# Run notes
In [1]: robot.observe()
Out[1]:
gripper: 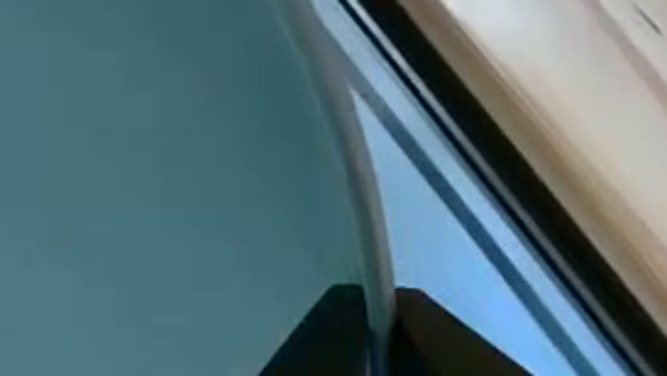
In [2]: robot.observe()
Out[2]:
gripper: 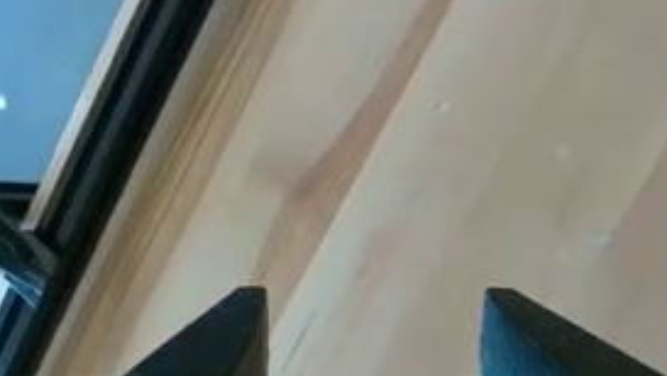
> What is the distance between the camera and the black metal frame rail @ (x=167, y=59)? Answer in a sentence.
The depth is 33.5cm.
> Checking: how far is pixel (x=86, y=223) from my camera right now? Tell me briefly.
Roughly 34.8cm from the viewpoint.
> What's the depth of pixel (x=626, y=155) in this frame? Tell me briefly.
25.9cm, roughly.
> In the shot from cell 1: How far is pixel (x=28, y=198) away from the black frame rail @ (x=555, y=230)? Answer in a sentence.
They're about 31.6cm apart.
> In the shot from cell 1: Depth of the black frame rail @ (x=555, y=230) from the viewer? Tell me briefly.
Roughly 40.0cm.
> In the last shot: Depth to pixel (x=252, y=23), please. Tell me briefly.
Maybe 32.5cm.
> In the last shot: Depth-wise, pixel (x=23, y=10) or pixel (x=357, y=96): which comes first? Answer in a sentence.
Pixel (x=357, y=96) is the nearer one.
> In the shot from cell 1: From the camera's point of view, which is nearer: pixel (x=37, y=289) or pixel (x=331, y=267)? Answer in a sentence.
Pretty sure it's pixel (x=331, y=267).
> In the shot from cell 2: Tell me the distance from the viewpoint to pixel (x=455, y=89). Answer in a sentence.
Pixel (x=455, y=89) sits about 28.6cm away.
